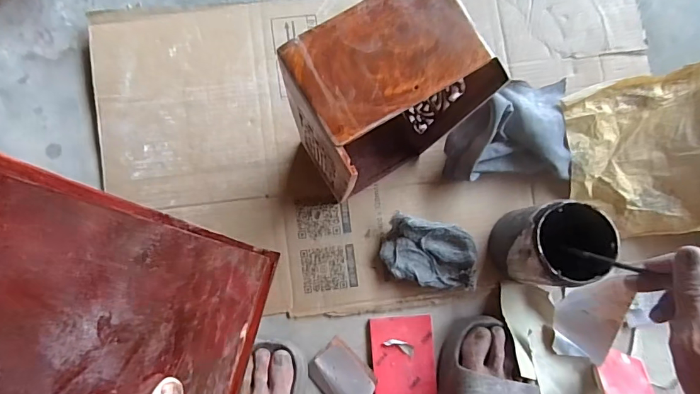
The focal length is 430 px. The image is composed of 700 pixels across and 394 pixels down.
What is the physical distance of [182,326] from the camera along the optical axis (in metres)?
0.224

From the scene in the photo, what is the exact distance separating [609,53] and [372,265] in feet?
1.355

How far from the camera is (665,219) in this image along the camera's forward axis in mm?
510

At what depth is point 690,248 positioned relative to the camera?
0.305 meters

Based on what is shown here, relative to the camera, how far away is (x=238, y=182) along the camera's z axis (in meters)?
0.515

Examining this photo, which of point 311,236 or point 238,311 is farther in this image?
point 311,236

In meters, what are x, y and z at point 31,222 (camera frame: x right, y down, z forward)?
(-0.093, 0.007, 0.125)

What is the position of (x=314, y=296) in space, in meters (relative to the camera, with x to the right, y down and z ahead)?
(-0.042, 0.118, 0.513)

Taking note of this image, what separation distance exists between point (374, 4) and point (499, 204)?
0.346 m

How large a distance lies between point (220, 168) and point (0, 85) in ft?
0.935

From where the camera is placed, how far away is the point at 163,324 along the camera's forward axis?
8.11 inches

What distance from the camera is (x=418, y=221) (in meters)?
0.494

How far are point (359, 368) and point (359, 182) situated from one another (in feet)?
0.717

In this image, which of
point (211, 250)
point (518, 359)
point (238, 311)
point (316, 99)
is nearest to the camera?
point (211, 250)

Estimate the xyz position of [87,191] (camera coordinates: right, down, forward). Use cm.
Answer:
(-8.8, -0.2, 14.5)

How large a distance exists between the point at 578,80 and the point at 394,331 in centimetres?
39.9

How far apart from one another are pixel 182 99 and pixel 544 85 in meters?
0.455

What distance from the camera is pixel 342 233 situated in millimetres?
520

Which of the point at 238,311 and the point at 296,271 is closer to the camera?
the point at 238,311

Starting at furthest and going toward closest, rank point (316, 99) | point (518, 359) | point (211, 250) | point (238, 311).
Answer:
point (518, 359)
point (238, 311)
point (316, 99)
point (211, 250)

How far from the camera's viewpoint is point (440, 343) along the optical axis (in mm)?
518

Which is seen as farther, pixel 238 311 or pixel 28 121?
pixel 28 121

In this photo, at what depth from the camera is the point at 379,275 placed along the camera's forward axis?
51.8 centimetres
